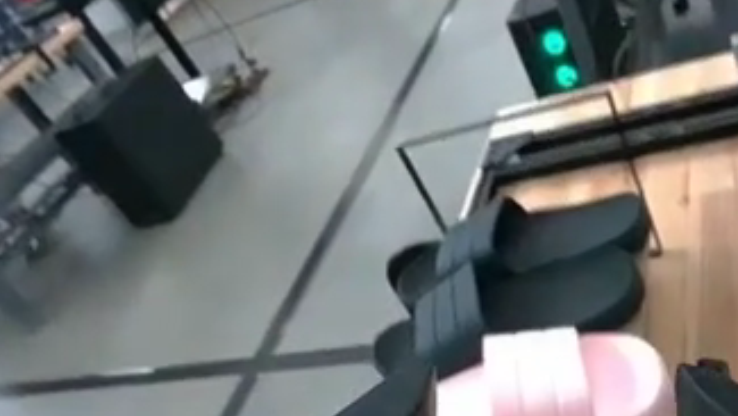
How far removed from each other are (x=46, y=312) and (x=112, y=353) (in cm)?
74.9

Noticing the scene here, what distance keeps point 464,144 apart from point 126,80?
5.684 feet

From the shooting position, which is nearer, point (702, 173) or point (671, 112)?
point (702, 173)

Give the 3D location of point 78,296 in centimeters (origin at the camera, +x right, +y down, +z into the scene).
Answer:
(-130.6, 41.6, 361.3)

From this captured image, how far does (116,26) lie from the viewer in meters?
4.818

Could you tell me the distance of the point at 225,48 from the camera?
5547 mm

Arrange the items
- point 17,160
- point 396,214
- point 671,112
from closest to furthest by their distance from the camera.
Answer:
point 671,112, point 396,214, point 17,160

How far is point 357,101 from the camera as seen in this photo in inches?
154.23

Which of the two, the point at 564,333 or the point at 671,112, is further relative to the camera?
the point at 671,112

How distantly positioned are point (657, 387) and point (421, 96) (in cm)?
317.6

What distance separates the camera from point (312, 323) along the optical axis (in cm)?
251.3

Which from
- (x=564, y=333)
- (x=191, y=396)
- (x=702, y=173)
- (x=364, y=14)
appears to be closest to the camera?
(x=564, y=333)

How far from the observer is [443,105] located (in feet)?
11.136

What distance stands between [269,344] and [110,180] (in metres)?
1.558

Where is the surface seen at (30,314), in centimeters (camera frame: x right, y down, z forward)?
(-154.2, 50.6, 368.7)

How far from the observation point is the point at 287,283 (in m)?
2.818

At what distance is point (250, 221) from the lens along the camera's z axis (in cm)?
338.9

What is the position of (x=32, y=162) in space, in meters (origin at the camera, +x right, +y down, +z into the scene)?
(-1.476, -0.190, 3.622)

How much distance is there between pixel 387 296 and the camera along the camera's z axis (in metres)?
2.440

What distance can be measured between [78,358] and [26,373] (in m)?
0.273

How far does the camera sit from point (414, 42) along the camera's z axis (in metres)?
4.203

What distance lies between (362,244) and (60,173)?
1.927 meters
